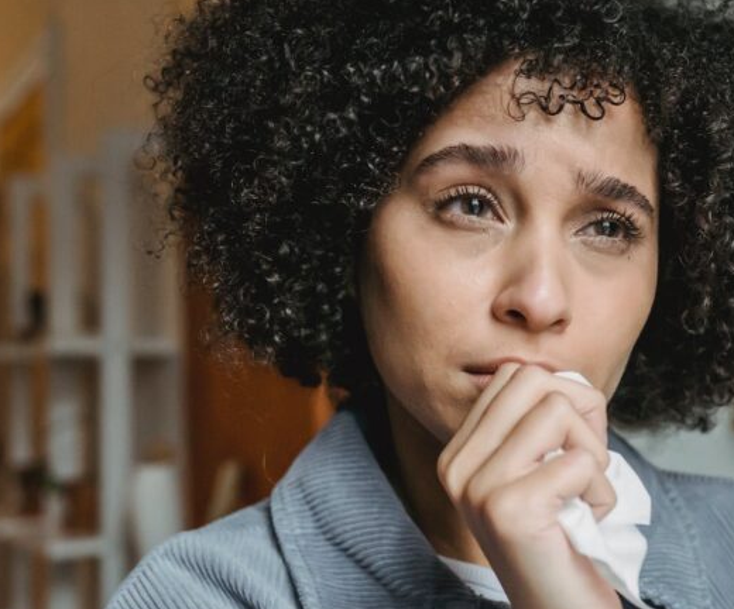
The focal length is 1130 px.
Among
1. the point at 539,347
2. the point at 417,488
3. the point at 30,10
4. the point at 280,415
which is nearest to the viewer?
the point at 539,347

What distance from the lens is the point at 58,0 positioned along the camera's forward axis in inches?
130

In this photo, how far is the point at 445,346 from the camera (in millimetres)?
781

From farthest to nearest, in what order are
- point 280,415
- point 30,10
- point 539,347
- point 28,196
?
1. point 30,10
2. point 28,196
3. point 280,415
4. point 539,347

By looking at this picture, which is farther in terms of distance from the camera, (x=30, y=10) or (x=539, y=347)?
(x=30, y=10)

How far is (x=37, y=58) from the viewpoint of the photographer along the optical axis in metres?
3.40

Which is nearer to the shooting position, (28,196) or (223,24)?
(223,24)

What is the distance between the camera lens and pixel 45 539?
267cm

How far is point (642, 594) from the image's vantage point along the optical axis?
0.86 meters

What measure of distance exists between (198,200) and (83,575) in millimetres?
2146

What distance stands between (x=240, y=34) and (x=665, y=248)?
40 cm

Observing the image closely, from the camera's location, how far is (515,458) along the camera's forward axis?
0.68 metres

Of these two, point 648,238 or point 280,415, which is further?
point 280,415

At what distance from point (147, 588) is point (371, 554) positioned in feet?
0.55

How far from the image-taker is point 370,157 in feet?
2.81

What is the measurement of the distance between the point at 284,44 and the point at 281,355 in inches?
10.5

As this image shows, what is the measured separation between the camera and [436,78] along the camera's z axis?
0.82 m

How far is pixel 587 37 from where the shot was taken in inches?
32.9

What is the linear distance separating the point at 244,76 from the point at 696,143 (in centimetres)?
37

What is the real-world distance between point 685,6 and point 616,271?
1.05 feet

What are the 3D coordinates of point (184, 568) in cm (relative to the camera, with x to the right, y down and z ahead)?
(-13, 19, 81)

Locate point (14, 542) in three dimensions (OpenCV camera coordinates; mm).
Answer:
(-941, 636, 3008)

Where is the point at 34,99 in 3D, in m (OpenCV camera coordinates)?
(-1.07, -0.66, 3.67)
